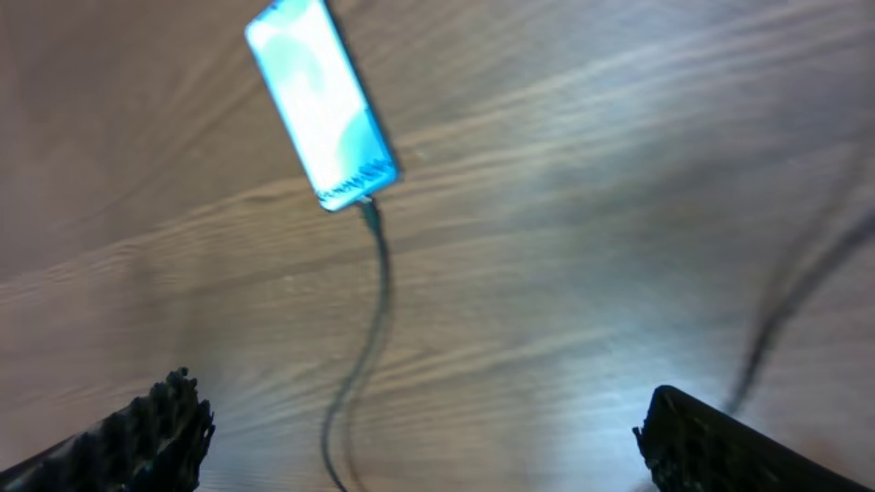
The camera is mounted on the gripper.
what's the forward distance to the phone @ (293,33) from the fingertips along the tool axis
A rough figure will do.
Roughly 29 cm.
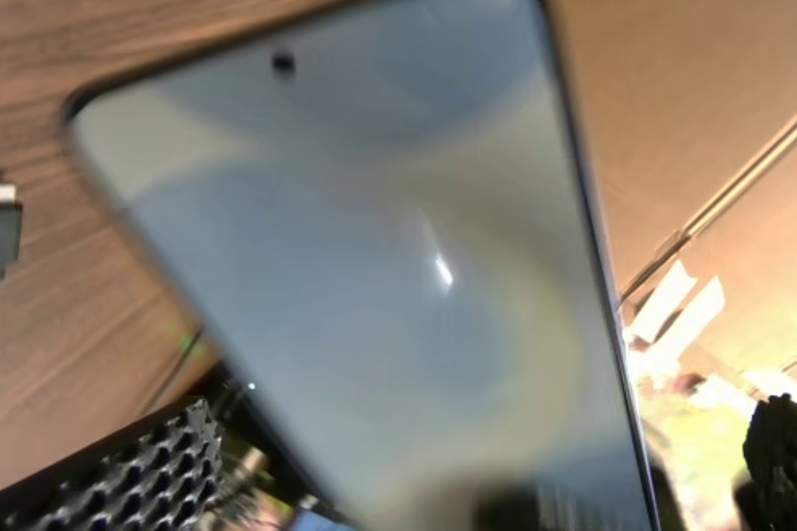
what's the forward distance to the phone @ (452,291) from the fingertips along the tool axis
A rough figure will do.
Roughly 2 cm.
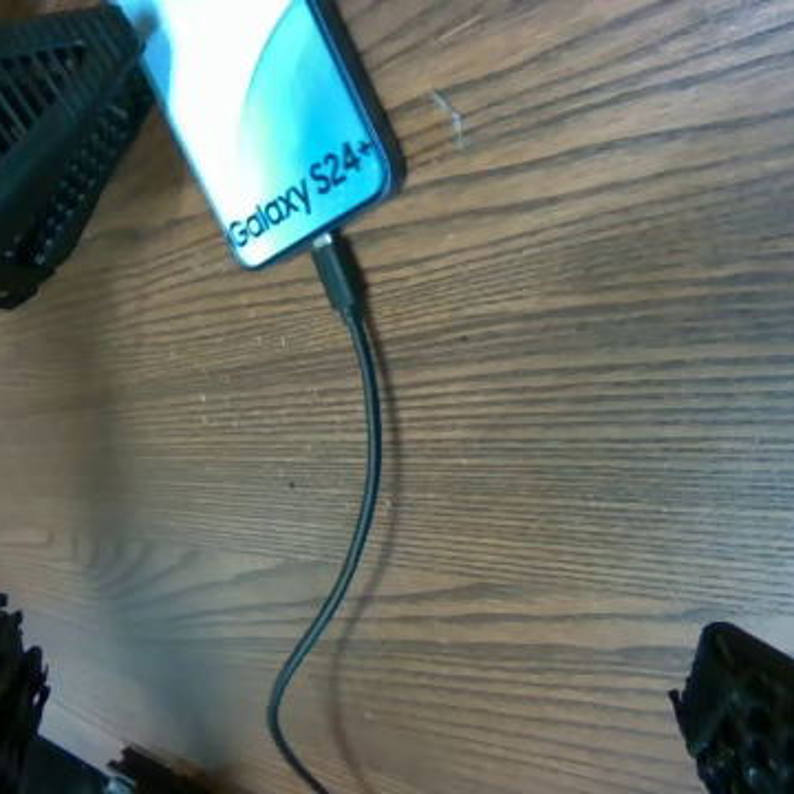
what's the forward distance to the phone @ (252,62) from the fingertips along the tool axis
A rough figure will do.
Roughly 16 cm.
